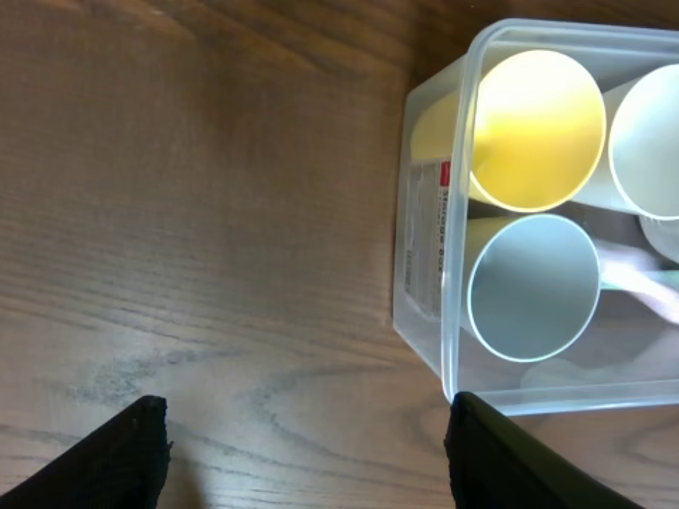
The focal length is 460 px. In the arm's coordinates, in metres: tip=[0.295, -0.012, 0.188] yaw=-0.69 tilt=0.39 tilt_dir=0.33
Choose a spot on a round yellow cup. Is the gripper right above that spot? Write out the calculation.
Round yellow cup: pixel (541, 108)
Going straight down, the gripper lands at: (231, 268)
Offset right in the picture ~ 0.163 m
Offset up in the picture ~ 0.094 m
Picture right, in the arm's axes = (cos(yaw), sin(yaw)) = (cos(-0.69), sin(-0.69)) = (0.771, -0.637)
Picture up, in the arm's axes = (-sin(yaw), cos(yaw)) = (0.637, 0.771)
Move = offset right * picture right + offset up * picture up = 0.163 * (0.771, -0.637) + 0.094 * (0.637, 0.771) = (0.186, -0.031) m
Target = tip + move = (0.295, -0.012) + (0.186, -0.031) = (0.481, -0.043) m
Distance to move = sqrt(0.186**2 + (-0.031)**2) = 0.189 m
Lined up (within 0.02 m)? 0.189 >= 0.02, so no
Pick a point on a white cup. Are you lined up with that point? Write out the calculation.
White cup: pixel (531, 259)
Going straight down, the gripper lands at: (231, 268)
Offset right in the picture ~ 0.170 m
Offset up in the picture ~ 0.011 m
Picture right, in the arm's axes = (cos(yaw), sin(yaw)) = (cos(-0.69), sin(-0.69)) = (0.771, -0.637)
Picture up, in the arm's axes = (-sin(yaw), cos(yaw)) = (0.637, 0.771)
Move = offset right * picture right + offset up * picture up = 0.170 * (0.771, -0.637) + 0.011 * (0.637, 0.771) = (0.138, -0.100) m
Target = tip + move = (0.295, -0.012) + (0.138, -0.100) = (0.433, -0.112) m
Distance to move = sqrt(0.138**2 + (-0.100)**2) = 0.170 m
Lined up (within 0.02 m)? 0.170 >= 0.02, so no
